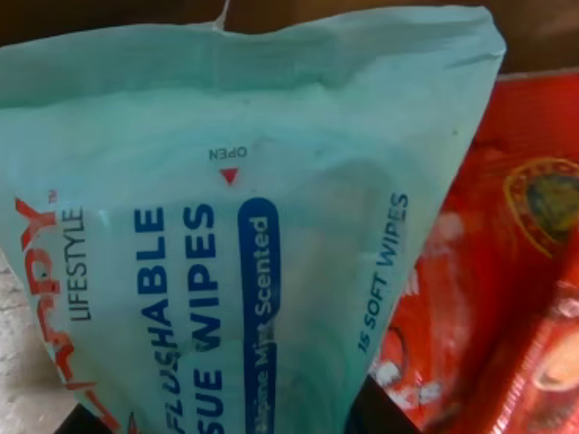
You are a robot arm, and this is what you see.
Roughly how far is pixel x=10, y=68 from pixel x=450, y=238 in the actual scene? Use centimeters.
10 centimeters
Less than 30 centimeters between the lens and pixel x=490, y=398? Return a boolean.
true
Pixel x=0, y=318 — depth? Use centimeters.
11 centimeters
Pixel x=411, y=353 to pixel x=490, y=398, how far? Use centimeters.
2 centimeters
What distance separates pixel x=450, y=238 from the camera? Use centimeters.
12 centimeters
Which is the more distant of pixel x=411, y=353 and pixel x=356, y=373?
pixel x=411, y=353
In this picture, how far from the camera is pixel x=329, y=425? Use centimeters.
7 centimeters
